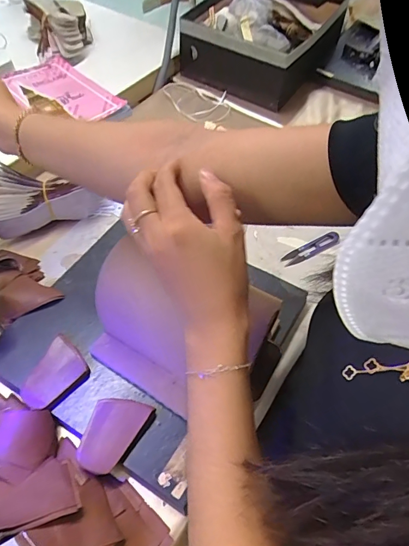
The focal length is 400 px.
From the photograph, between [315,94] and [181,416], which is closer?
[181,416]

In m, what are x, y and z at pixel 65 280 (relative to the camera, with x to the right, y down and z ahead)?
(-0.190, 0.011, 0.557)

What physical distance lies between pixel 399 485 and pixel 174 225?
0.199 meters

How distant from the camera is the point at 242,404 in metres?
0.286

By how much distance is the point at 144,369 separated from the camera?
1.543ft

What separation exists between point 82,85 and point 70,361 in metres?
0.568

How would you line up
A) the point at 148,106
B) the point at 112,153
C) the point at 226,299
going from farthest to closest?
the point at 148,106 > the point at 112,153 > the point at 226,299

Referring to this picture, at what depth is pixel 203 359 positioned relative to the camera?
30.0cm

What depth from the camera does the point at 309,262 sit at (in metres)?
0.606

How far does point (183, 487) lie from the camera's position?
1.337 feet

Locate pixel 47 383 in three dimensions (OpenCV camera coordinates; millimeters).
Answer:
(-181, 127, 463)

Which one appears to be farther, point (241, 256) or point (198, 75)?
point (198, 75)

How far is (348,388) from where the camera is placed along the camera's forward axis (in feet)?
0.864

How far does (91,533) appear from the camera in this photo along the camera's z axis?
372 mm

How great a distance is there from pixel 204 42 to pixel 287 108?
216 mm

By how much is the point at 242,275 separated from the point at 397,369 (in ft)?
0.390

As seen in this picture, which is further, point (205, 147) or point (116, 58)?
point (116, 58)

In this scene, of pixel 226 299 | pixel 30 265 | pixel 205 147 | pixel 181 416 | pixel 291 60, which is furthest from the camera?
pixel 291 60

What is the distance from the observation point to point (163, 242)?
11.22 inches

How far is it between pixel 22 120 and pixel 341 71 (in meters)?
0.748

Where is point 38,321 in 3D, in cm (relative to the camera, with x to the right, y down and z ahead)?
(-21.3, 6.2, 52.1)

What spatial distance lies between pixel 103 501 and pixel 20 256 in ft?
1.219

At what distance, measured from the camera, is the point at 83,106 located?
30.05 inches
